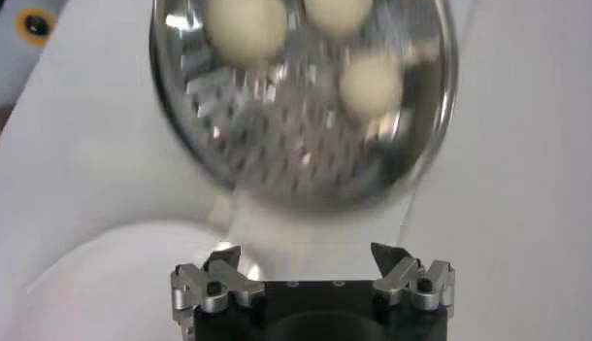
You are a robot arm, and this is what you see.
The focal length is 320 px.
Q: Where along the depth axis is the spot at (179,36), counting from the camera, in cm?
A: 28.2
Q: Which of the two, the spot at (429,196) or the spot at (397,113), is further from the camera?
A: spot at (429,196)
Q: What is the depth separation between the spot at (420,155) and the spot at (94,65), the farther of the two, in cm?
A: 5.2
